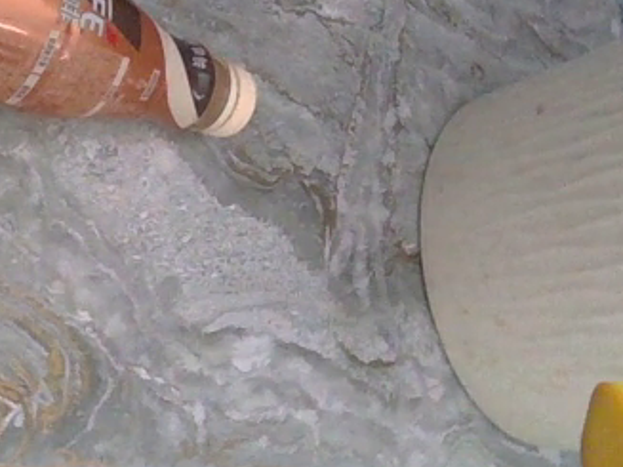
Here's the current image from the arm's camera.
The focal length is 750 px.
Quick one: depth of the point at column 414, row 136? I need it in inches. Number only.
17.2

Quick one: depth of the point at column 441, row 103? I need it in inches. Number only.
18.1

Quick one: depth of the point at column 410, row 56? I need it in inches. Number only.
17.5

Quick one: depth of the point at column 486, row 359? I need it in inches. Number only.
16.1

